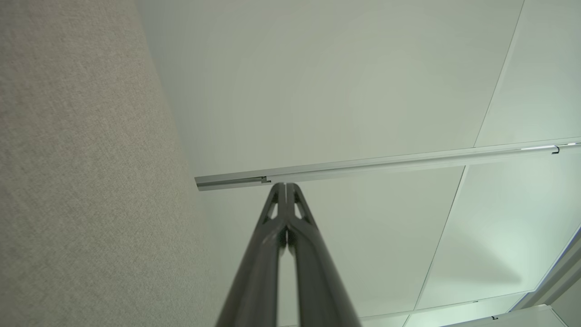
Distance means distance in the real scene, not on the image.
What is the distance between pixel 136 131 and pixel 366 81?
44.2 cm

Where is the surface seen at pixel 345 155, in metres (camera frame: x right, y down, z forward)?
(0.144, -0.011, 0.581)

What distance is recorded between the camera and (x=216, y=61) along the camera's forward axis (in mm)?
463

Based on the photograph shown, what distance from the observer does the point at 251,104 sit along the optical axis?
503 millimetres

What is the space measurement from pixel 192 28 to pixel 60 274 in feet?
1.50

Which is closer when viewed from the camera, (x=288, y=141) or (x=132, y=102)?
(x=132, y=102)

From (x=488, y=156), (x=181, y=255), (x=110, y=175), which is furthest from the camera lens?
(x=488, y=156)

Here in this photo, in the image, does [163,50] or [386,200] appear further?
[386,200]

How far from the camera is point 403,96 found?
504 millimetres

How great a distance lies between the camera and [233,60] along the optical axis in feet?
1.51

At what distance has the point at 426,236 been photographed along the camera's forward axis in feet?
2.43

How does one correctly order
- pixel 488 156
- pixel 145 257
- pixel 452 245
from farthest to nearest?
pixel 452 245 → pixel 488 156 → pixel 145 257

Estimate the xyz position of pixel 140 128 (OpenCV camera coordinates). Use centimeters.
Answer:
(-17.1, -3.5, 25.4)

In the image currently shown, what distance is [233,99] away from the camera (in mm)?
497

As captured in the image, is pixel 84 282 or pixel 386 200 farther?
pixel 386 200

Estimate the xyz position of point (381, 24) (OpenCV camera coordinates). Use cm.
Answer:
(18.5, -27.0, 44.0)

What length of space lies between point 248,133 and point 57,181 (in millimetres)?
404

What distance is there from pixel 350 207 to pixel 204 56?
54.7 centimetres

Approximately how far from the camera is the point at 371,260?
779 millimetres

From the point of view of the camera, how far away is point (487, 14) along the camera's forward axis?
424mm

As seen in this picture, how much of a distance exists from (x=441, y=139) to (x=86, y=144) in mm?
667

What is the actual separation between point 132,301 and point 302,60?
465 millimetres

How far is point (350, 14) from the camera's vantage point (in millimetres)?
432
